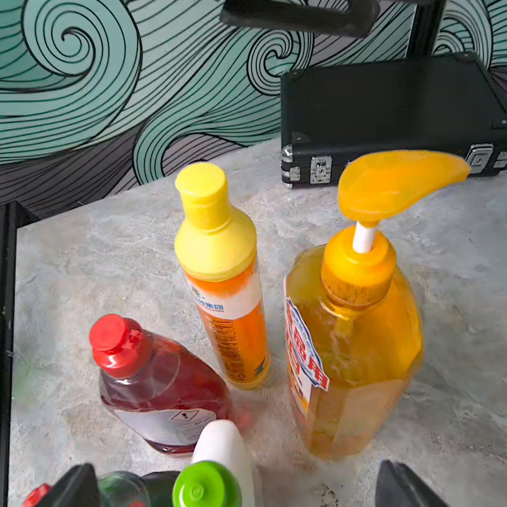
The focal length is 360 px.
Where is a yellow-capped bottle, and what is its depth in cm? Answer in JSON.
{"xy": [214, 244], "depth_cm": 21.6}
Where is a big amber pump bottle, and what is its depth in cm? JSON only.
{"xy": [351, 309], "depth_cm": 18.5}
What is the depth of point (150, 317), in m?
0.45
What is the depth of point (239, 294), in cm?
24.3
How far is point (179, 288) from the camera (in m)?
0.47
